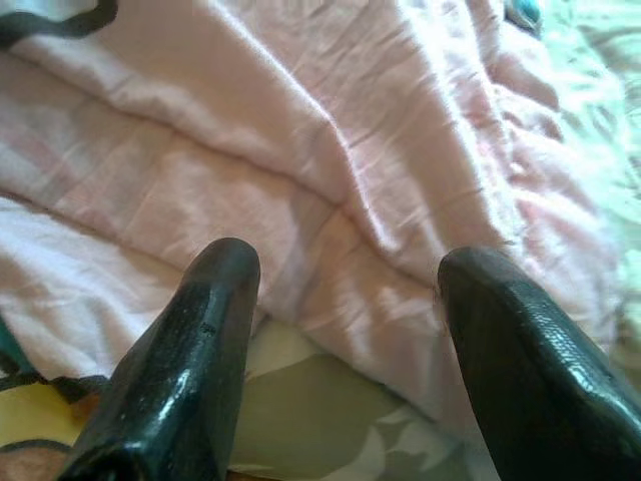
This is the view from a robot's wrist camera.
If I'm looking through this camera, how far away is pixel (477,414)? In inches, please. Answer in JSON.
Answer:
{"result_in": 3.3}
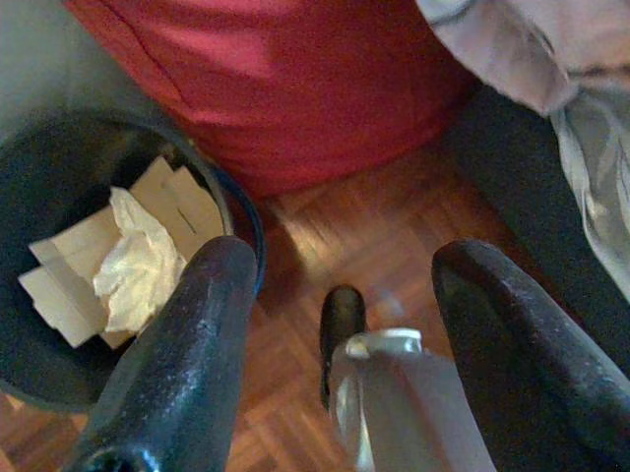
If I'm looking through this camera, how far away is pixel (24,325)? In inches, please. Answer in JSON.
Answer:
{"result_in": 17.3}
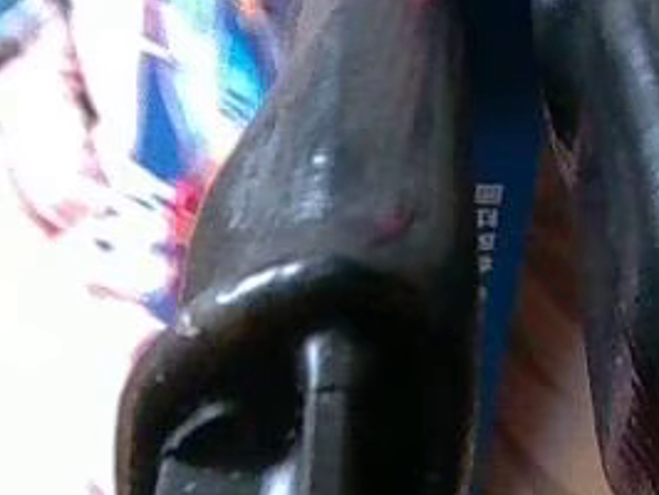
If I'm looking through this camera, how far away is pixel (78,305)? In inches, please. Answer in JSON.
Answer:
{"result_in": 12.1}
